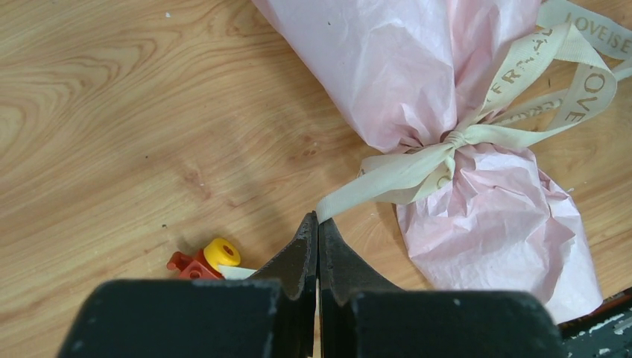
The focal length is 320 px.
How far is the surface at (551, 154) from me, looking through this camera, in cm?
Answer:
The camera is 29 centimeters from the surface at (551, 154).
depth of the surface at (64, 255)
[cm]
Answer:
Its depth is about 24 centimeters.
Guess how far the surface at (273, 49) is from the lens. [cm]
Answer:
Close to 23 centimeters.
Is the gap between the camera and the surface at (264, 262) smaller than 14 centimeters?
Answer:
no
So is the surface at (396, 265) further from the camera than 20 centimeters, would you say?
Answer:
yes
